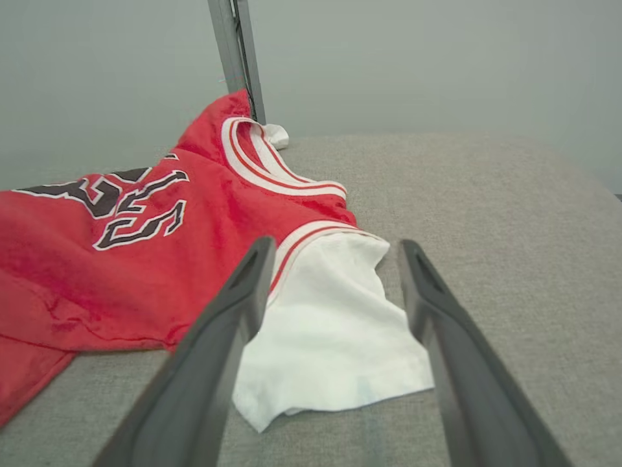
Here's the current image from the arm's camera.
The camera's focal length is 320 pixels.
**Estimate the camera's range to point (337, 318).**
Somewhere near 18.5cm.

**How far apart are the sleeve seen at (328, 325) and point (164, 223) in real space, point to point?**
Best guess: 14.2cm.

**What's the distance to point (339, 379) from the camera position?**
Point (339, 379) sits about 16.7cm away.

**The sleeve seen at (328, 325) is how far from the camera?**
That's 18.3cm.

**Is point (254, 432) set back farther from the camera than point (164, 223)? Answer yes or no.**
no

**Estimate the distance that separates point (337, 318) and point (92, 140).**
My estimate is 75.5cm.

